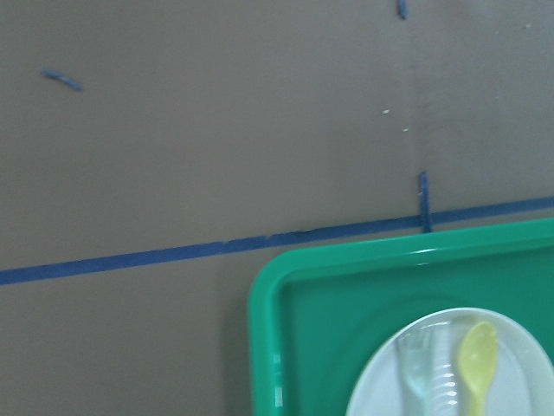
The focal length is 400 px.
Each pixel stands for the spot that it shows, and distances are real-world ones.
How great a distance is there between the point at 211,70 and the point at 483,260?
0.280 metres

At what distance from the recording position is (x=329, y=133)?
33.2cm

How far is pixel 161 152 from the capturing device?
0.307m

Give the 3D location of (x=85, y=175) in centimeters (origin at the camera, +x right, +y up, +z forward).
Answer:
(-14.1, 2.5, 29.6)

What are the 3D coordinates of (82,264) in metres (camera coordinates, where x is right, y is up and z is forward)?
(-0.141, -0.040, 0.291)

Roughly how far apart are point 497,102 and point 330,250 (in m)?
0.215

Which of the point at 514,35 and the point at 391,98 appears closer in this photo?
the point at 391,98

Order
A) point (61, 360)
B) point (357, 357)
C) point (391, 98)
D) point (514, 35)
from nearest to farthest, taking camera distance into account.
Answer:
point (61, 360)
point (357, 357)
point (391, 98)
point (514, 35)

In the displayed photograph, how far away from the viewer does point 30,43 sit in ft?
0.968

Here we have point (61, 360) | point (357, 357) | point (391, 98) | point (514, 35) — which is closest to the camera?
point (61, 360)

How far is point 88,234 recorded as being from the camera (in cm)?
29.4

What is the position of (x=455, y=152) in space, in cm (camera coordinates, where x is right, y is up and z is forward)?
(15.7, 5.0, 35.2)

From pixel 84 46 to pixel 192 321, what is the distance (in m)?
0.223

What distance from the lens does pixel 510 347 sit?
342mm

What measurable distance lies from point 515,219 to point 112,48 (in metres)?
0.366

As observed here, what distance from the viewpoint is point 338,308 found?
0.322 m

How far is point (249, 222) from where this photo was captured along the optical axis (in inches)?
12.41

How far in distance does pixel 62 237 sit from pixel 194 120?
5.11 inches

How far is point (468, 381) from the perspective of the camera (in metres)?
0.332

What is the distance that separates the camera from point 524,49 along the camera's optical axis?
0.371 metres

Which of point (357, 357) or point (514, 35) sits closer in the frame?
point (357, 357)

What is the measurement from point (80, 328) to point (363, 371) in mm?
216

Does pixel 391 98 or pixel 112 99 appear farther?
pixel 391 98
